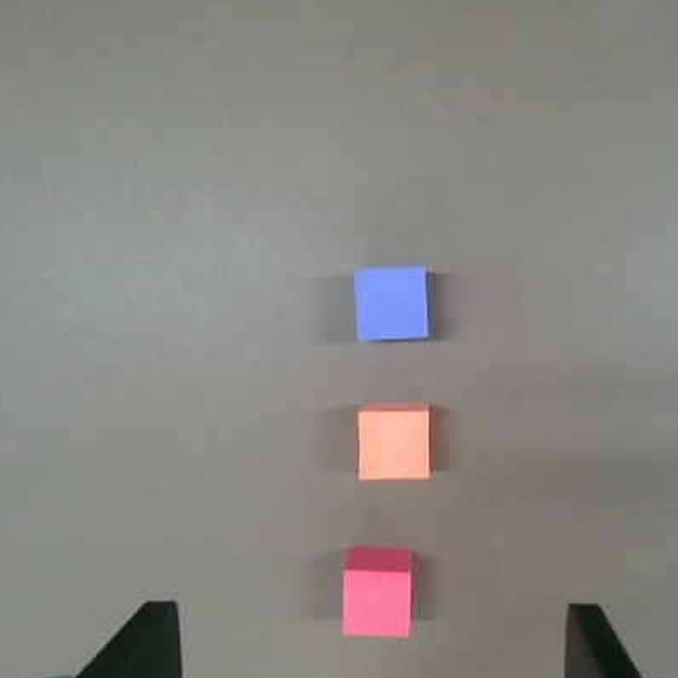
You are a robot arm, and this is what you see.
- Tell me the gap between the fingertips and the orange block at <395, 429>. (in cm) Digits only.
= 41.0
